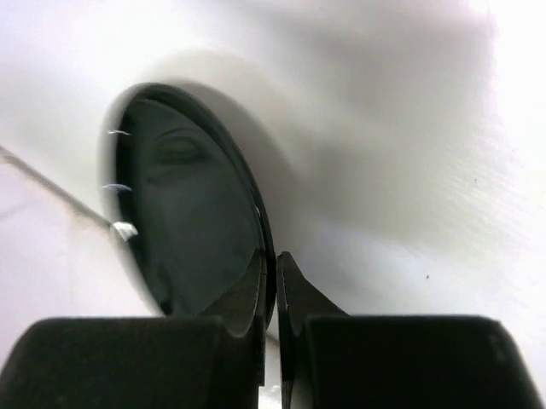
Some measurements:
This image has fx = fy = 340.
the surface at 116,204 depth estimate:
8.5in
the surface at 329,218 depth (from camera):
6.6in
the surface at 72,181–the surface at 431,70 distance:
9.8in
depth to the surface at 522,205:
5.1in
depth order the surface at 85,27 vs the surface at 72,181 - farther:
the surface at 72,181
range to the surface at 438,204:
5.6in
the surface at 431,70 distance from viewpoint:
5.0in
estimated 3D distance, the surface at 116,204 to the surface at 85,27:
4.1in
